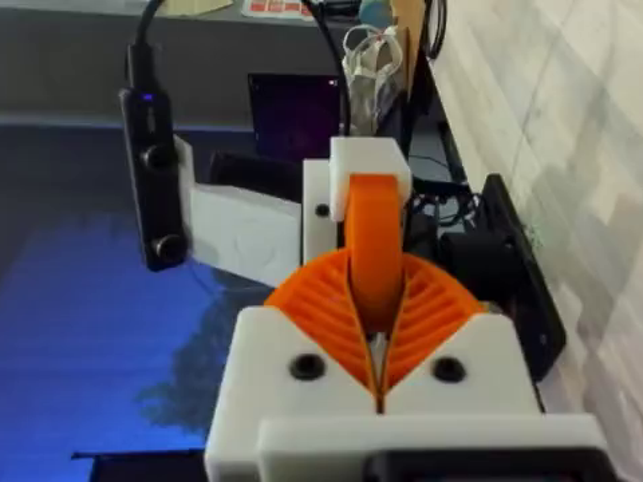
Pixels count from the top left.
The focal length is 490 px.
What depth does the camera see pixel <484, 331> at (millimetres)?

That's 125mm.

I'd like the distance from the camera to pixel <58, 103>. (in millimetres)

It's roughly 2868mm from the lens.

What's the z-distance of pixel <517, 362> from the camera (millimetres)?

I'd say 116mm.

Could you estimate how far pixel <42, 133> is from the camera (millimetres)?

Pixel <42, 133> sits about 2908mm away.

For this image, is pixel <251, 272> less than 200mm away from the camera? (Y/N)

N.

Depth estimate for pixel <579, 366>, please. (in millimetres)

Close to 334mm.

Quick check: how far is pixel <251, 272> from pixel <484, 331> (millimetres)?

Best guess: 222mm.

